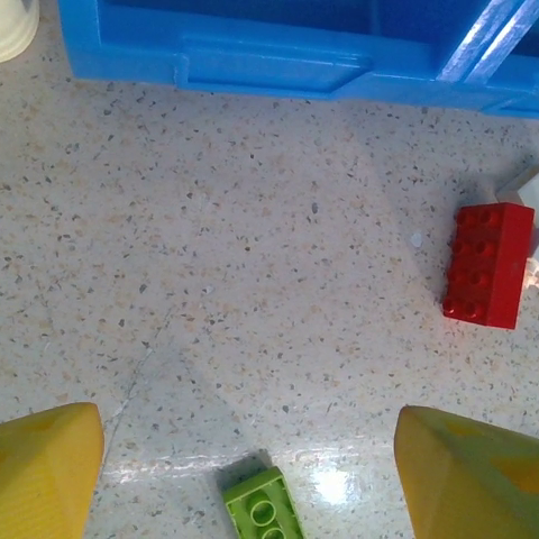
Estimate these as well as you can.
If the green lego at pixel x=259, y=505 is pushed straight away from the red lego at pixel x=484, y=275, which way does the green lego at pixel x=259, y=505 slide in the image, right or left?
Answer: left
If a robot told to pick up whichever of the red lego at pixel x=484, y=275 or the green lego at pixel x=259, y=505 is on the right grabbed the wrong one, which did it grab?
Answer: the green lego
